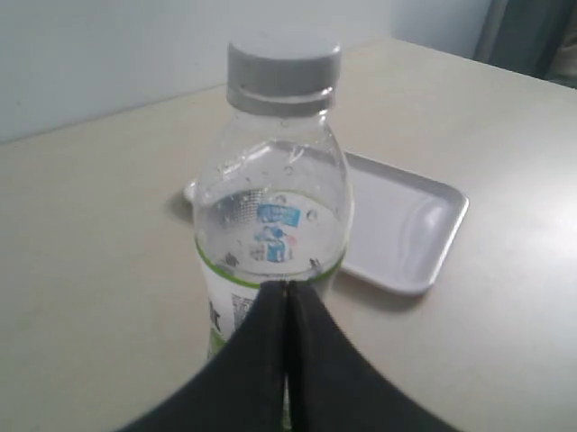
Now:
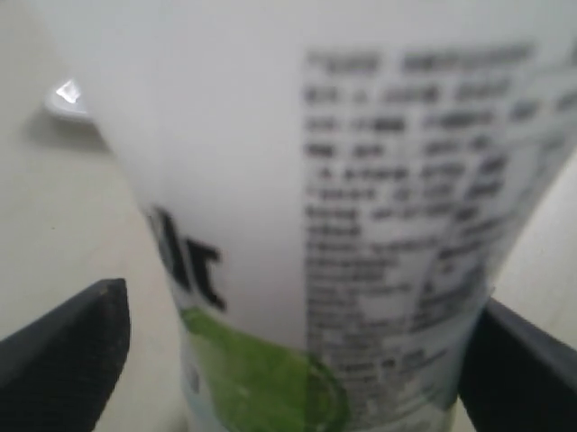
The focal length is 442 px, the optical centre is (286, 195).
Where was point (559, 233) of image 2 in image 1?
[437, 357]
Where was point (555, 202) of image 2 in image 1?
[448, 339]
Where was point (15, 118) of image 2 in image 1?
[166, 196]
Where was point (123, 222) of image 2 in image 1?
[204, 278]
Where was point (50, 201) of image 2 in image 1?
[172, 254]
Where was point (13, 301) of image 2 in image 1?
[144, 304]
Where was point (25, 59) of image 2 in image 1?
[179, 153]
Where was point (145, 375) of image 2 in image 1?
[193, 359]
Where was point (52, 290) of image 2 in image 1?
[163, 304]
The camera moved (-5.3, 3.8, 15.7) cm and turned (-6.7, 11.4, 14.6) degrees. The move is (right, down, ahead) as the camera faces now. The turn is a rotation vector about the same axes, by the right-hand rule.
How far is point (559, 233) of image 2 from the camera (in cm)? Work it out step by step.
In image 1: (437, 357)
Lens distortion: small
Corrected for the turn = (437, 357) rotated by (6.7, -11.4, -14.6) degrees = (368, 266)
Shift in x = 368 - 559 = -191 px
Pixels from centre = 368 - 286 = 82 px
Depth = (focal length * move right - pixels from centre * move ahead) / shift = (442 * (-5.3) - 82 * 15.7) / (-191) = (-2342.6 - 1287.4) / (-191) = -3630 / (-191) = 19.0 cm
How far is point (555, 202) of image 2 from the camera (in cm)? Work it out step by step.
In image 1: (448, 339)
Lens distortion: small
Corrected for the turn = (448, 339) rotated by (6.7, -11.4, -14.6) degrees = (374, 247)
Shift in x = 374 - 555 = -181 px
Pixels from centre = 374 - 286 = 88 px
Depth = (focal length * move right - pixels from centre * move ahead) / shift = (442 * (-5.3) - 88 * 15.7) / (-181) = (-2342.6 - 1381.6) / (-181) = -3724.2 / (-181) = 20.6 cm
